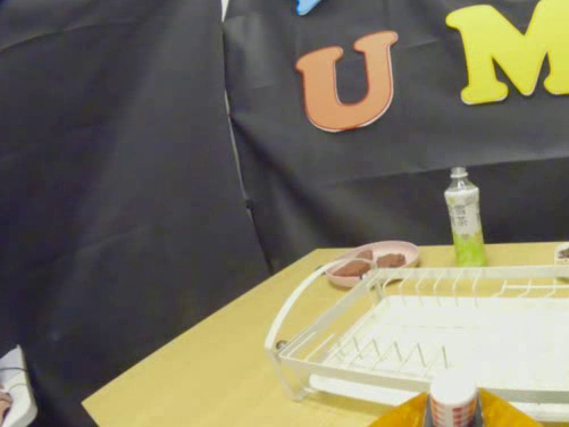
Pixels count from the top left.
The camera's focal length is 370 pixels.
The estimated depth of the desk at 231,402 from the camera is 42.0 cm.
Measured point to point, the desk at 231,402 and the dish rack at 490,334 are 35.6 cm apart.
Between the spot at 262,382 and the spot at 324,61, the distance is 91.5 cm.
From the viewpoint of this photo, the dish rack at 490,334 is 37.3 cm away.
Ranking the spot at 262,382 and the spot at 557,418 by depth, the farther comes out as the spot at 262,382.
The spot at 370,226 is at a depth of 97.1 cm.
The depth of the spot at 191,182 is 105.6 cm.
